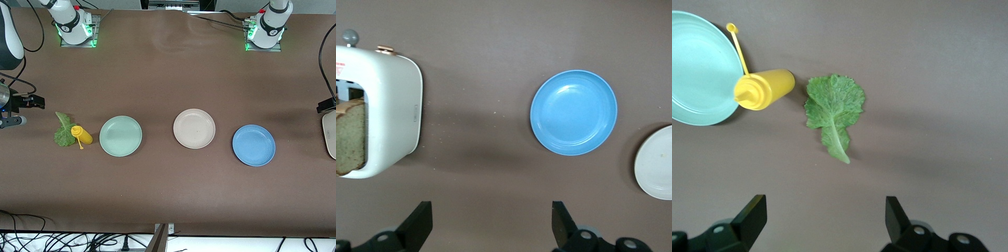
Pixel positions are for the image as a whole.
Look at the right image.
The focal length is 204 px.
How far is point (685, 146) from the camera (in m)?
0.438
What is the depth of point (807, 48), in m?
0.373
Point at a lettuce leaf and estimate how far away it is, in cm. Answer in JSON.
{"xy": [834, 109], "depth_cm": 38.6}
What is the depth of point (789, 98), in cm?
40.3
